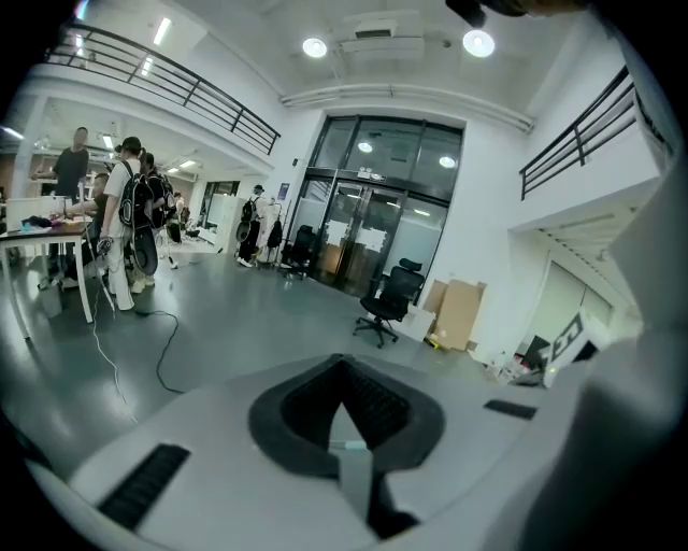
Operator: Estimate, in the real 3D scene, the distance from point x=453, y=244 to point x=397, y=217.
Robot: 48.4 inches
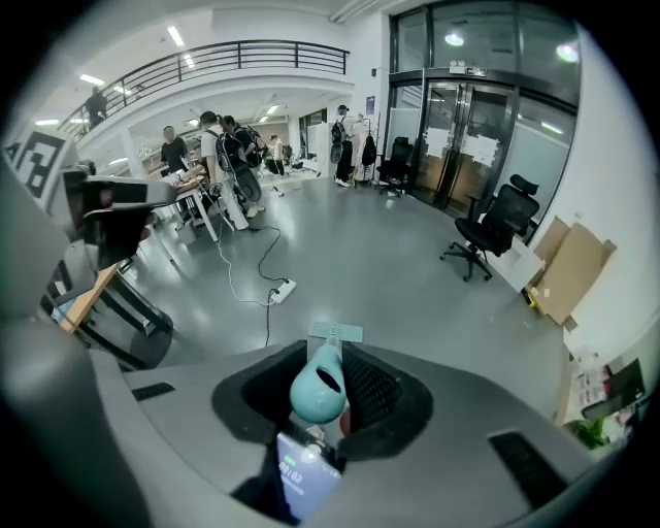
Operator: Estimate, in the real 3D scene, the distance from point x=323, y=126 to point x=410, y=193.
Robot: 108.3 inches
